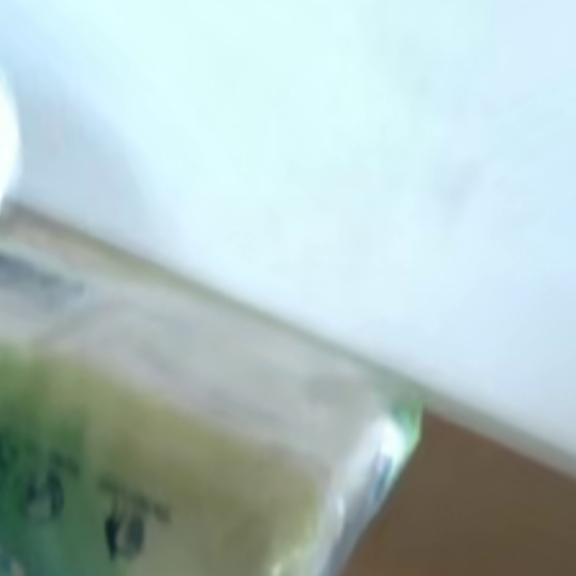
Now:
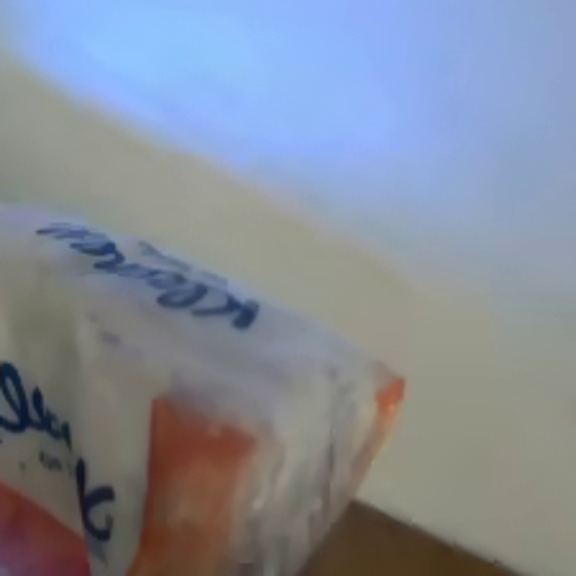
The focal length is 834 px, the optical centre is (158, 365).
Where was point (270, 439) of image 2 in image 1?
moved
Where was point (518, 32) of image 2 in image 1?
out of view
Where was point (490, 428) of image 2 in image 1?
[363, 172]
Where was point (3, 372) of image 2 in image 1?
moved
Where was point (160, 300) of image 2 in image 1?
moved
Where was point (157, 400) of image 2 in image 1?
moved
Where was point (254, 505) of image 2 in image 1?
moved
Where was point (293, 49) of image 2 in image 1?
out of view
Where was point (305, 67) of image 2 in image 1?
out of view
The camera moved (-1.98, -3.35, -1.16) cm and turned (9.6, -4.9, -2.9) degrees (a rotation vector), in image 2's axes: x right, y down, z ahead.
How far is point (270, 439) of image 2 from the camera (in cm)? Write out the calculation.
Same point in image 1: it moved, so can't triangulate
Estimated depth ≈ 7.1 cm
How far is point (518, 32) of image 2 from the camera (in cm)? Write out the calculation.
Same point in image 1: out of view, so can't triangulate
Estimated depth ≈ 17.4 cm
